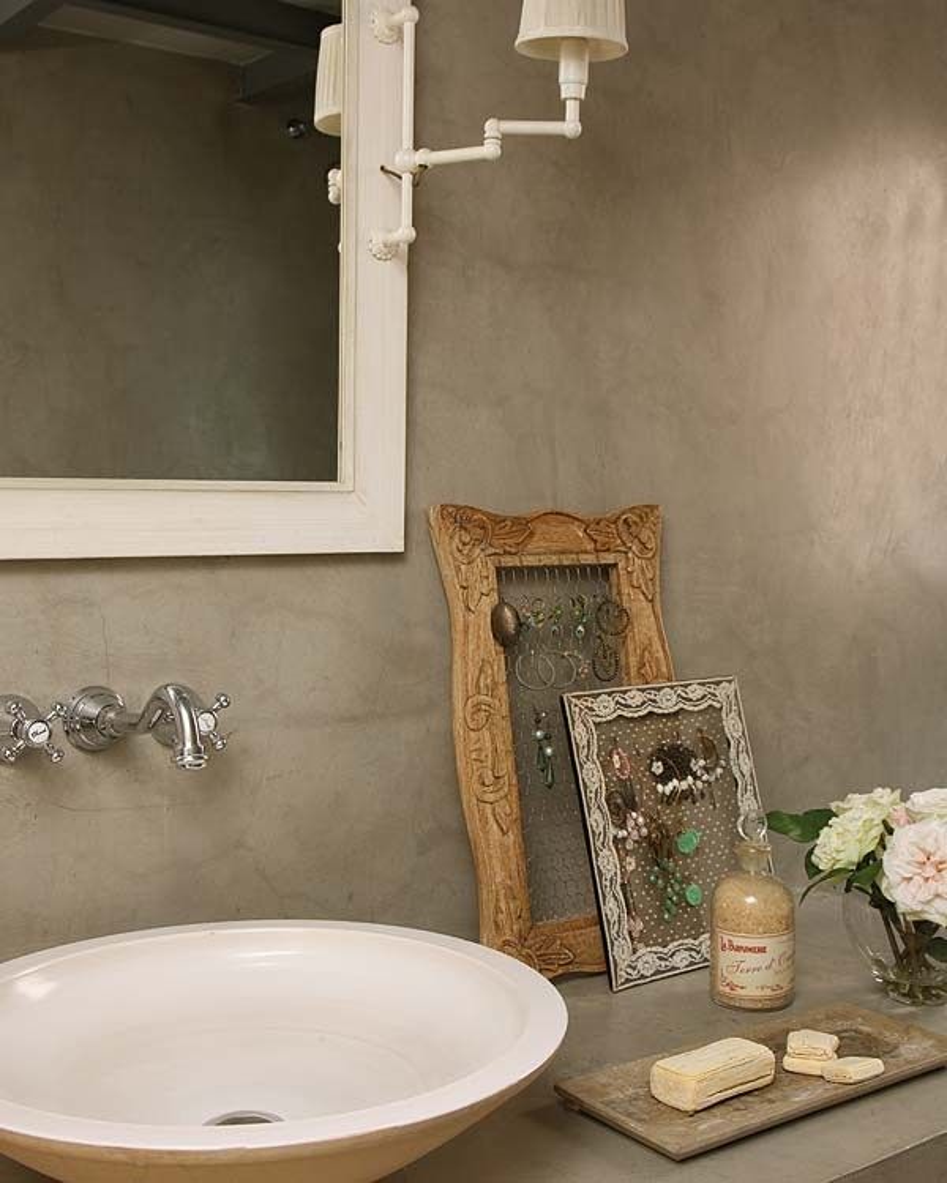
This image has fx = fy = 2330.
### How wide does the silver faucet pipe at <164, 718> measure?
Around 0.06 m across.

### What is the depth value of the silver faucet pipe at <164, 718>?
Around 1.77 m.

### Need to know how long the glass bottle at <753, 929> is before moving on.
I make the glass bottle at <753, 929> about 0.16 m.

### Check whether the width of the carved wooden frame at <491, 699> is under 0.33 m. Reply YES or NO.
YES.

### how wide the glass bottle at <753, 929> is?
roughly 0.07 m

